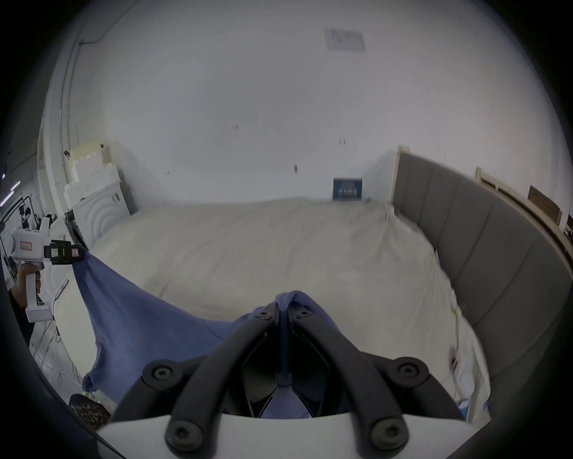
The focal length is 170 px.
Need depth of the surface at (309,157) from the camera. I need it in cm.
90.8 cm
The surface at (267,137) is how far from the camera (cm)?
87.4 cm
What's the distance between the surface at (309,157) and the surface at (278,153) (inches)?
7.0 in
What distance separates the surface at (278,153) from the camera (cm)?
91.9 cm
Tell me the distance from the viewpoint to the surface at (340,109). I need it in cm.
74.0 cm
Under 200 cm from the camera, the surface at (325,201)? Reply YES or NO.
YES
